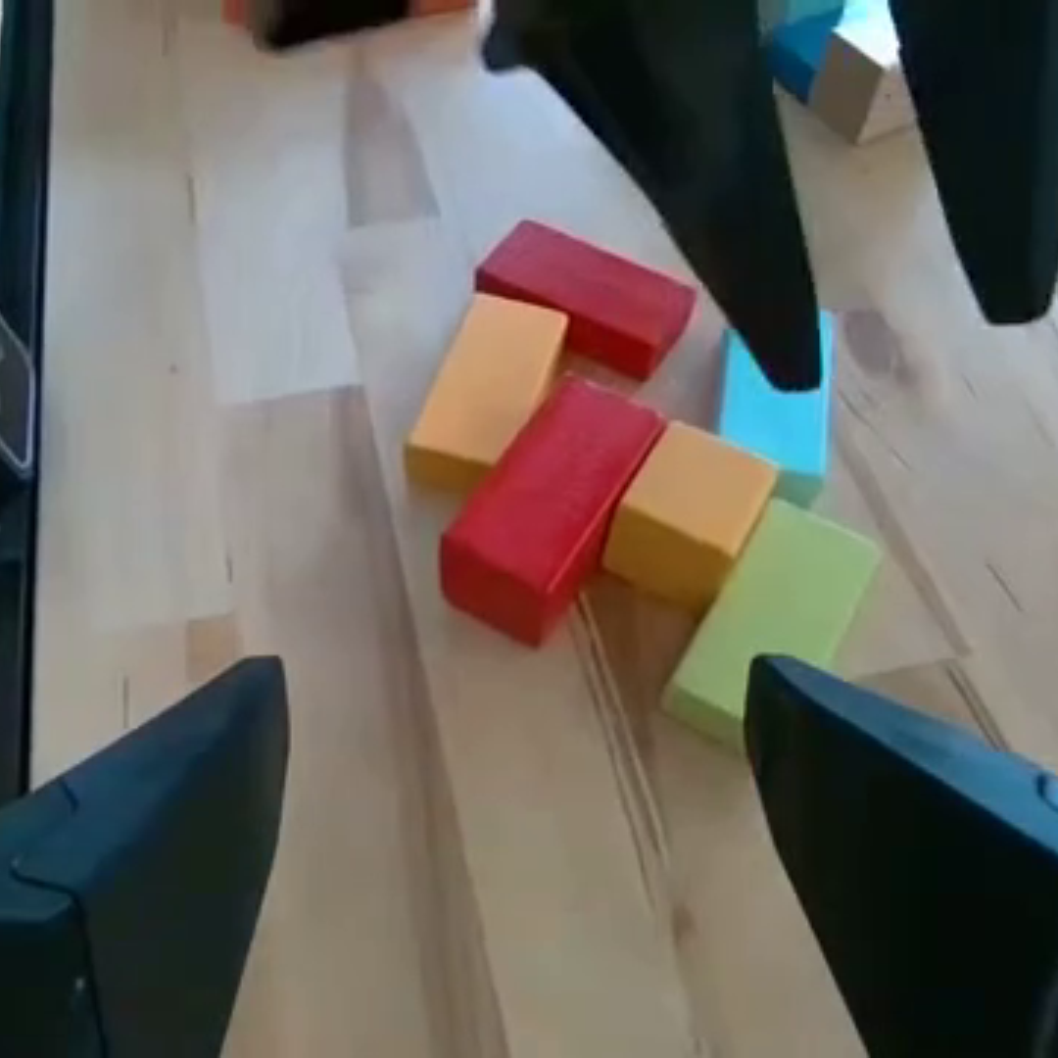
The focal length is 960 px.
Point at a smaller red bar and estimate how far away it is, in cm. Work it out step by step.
Position in the image: (521, 545)
Endpoints: (475, 615), (625, 401)
Size in pixels = √((625 - 475)² + (615 - 401)²) = 261 px
Real size ≈ 6.5 cm
Distance from the camera = focal length · real size / size in pixels = 960 · 6.5 / 261 = 23.9 cm
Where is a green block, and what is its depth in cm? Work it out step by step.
Position in the image: (783, 612)
Endpoints: (718, 599), (831, 662)
Size in pixels = √((831 - 718)² + (662 - 599)²) = 129 px
Real size ≈ 2.9 cm
Distance from the camera = focal length · real size / size in pixels = 960 · 2.9 / 129 = 21.6 cm
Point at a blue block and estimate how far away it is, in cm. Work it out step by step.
Position in the image: (777, 424)
Endpoints: (722, 406), (827, 410)
Size in pixels = √((827 - 722)² + (410 - 406)²) = 105 px
Real size ≈ 2.8 cm
Distance from the camera = focal length · real size / size in pixels = 960 · 2.8 / 105 = 25.6 cm
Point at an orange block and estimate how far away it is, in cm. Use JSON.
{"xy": [501, 357], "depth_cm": 26.8}
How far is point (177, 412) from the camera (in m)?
0.280
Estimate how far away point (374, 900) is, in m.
0.205
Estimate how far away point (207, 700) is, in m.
0.093
